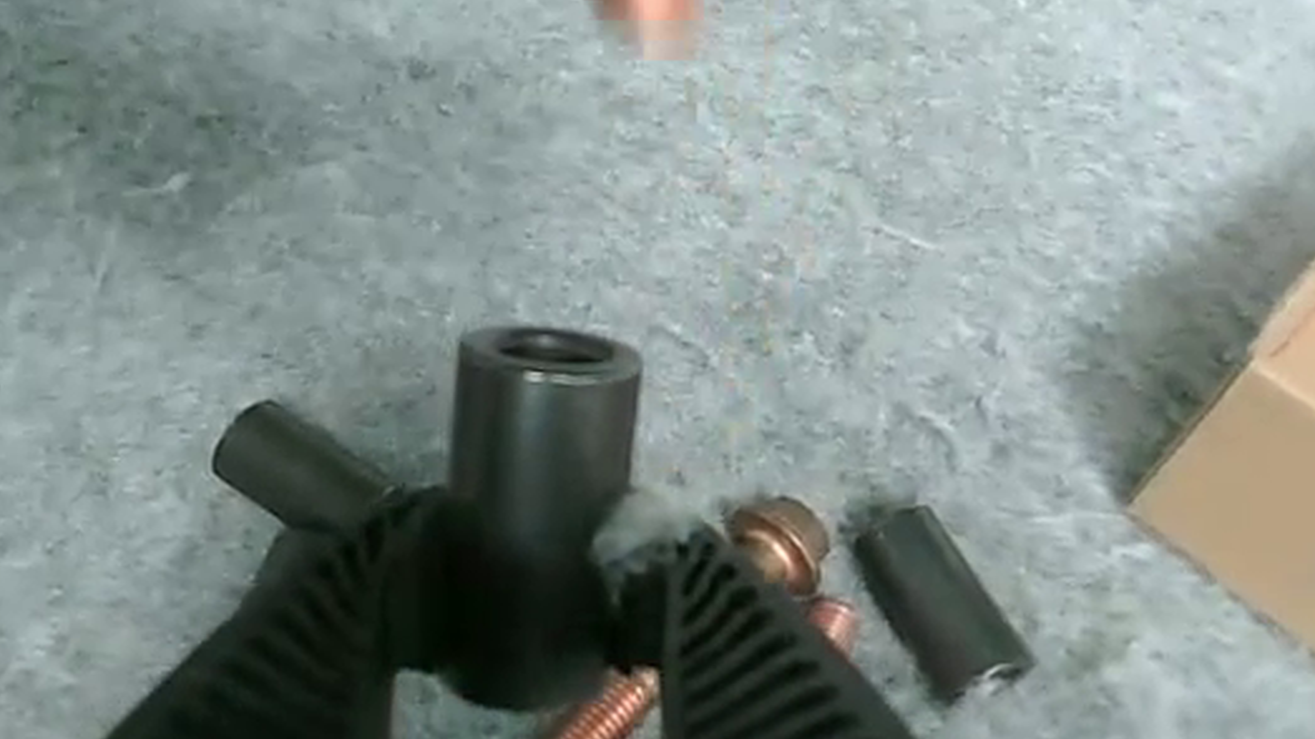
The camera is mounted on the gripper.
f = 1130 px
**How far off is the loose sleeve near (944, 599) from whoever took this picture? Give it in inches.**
8.2 in.

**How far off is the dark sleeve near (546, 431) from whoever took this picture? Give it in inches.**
4.2 in.

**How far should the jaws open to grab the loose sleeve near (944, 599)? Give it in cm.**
Best guess: 1.9 cm.

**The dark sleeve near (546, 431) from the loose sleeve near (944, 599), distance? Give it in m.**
0.128 m or so.

